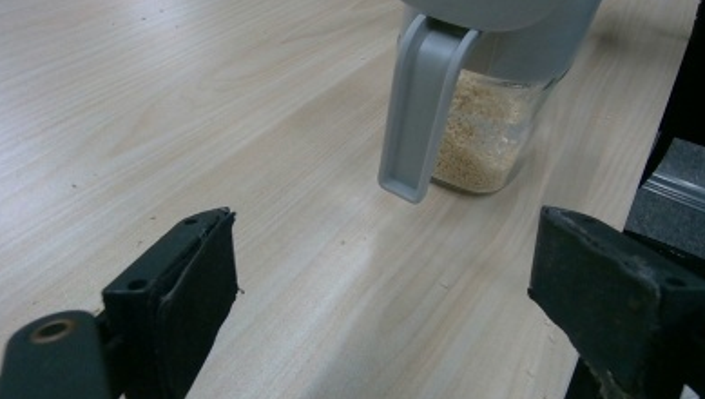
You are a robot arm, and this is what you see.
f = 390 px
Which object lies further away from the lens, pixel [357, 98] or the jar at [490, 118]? Pixel [357, 98]
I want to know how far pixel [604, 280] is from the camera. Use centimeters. 7.4 centimeters
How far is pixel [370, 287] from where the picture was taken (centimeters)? 16.8 centimeters
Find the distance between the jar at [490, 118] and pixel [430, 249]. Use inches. 2.5 inches
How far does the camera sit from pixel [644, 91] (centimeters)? 28.0 centimeters
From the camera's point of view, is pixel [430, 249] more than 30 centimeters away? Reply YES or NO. NO
